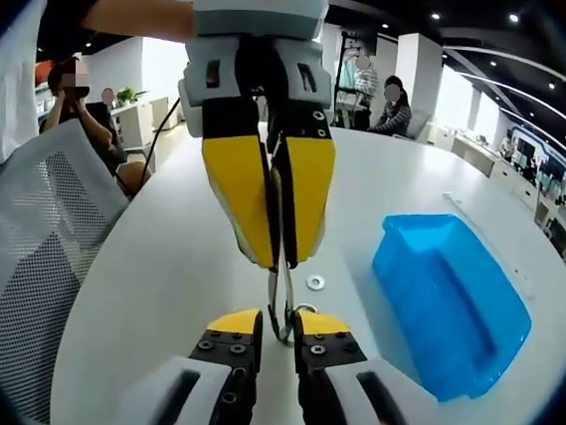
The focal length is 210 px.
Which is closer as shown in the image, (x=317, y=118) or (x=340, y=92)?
(x=317, y=118)

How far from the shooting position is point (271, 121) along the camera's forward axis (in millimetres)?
89

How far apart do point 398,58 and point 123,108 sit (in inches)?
201.08

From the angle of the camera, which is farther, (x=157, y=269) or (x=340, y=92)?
(x=340, y=92)

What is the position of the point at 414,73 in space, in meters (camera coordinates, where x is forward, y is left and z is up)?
(2.702, -2.456, 2.608)

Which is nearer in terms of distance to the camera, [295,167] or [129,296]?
[295,167]

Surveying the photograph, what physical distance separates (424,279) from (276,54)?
6.70 inches

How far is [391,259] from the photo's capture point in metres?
0.16

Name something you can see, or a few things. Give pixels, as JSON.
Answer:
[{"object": "thin metal tweezers", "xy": [281, 307]}]

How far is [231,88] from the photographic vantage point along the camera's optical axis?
0.255ft

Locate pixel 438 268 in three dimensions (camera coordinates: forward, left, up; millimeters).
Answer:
(185, -176, -62)

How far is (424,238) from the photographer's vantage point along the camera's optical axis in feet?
0.61

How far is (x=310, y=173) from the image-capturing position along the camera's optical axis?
76 mm

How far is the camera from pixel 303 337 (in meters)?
0.08

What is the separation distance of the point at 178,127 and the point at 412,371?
4417 mm

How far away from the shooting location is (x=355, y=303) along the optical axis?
15.5 centimetres

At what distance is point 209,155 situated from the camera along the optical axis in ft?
0.22

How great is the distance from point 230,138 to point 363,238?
0.20 meters
